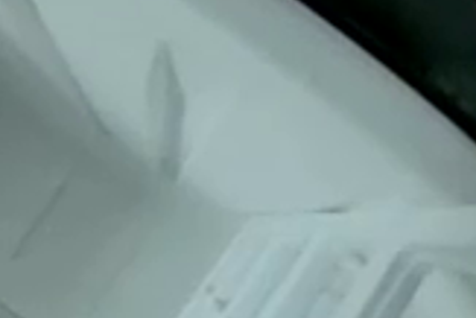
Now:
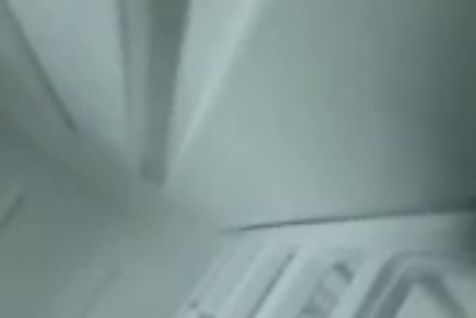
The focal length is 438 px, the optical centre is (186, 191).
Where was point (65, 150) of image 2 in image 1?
[99, 147]
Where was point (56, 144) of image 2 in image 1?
[92, 142]
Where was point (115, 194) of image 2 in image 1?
[139, 182]
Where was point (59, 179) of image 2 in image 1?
[94, 170]
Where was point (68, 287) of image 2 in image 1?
[102, 257]
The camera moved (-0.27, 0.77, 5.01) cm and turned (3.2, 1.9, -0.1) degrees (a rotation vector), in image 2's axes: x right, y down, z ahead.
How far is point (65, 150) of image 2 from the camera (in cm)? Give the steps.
Match in image 1: (99, 147)
Lens distortion: small
Without the rotation = (99, 147) rotated by (-3.2, -1.9, 0.1) degrees = (84, 171)
Disparity in y = 171 - 150 = 21 px
Pixels from centre = 171 - 191 = -20 px
Depth = (focal length · move down - pixels from centre · move ahead) / disparity = (438 · 0.77 - (-20) · 5.01) / 21 = (337.26 - (-100.2)) / 21 = 437.46 / 21 = 20.8 cm
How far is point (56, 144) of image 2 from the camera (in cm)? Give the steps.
Match in image 1: (92, 142)
Lens distortion: small
Without the rotation = (92, 142) rotated by (-3.2, -1.9, 0.1) degrees = (77, 166)
Disparity in y = 166 - 144 = 22 px
Pixels from centre = 166 - 191 = -25 px
Depth = (focal length · move down - pixels from centre · move ahead) / disparity = (438 · 0.77 - (-25) · 5.01) / 22 = (337.26 - (-125.25)) / 22 = 462.51 / 22 = 21.0 cm
